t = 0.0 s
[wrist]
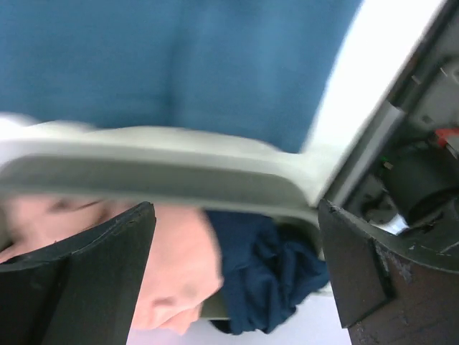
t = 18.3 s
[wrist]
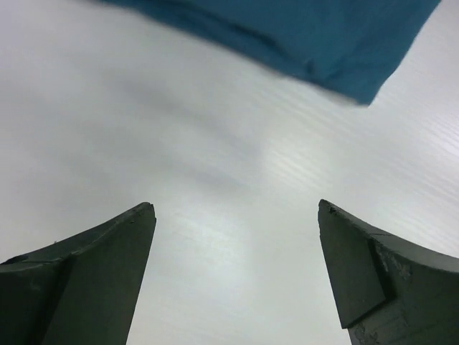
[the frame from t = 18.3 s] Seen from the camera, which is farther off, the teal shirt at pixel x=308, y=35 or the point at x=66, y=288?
The teal shirt at pixel x=308, y=35.
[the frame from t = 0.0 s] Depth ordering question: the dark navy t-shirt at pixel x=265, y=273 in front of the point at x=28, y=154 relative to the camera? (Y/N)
N.
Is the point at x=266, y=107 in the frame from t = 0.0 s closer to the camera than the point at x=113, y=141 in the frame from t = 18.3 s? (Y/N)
N.
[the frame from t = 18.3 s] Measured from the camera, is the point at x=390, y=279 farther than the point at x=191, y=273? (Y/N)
N.
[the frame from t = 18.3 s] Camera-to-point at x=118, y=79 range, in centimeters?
18.9 cm.
